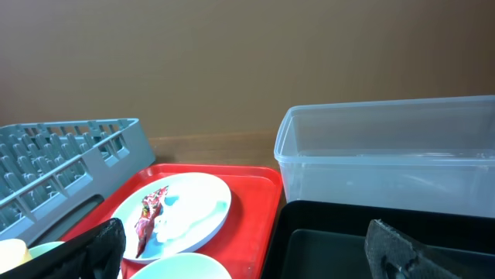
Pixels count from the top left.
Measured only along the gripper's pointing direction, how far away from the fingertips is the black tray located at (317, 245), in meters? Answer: 0.152 meters
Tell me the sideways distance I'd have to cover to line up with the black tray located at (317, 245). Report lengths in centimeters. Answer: 8.7 centimeters to the right
